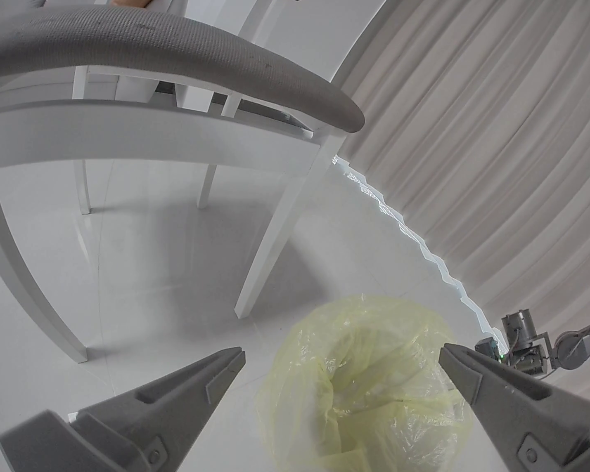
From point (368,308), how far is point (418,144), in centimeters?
Approximately 141.1 centimeters.
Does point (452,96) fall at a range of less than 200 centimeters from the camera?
Yes.
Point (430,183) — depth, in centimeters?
Approximately 116.3 centimeters.
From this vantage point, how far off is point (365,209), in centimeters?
Approximately 120.9 centimeters.
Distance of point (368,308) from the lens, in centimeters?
Approximately 24.7 centimeters.
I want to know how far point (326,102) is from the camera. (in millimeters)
Approximately 161 millimeters.
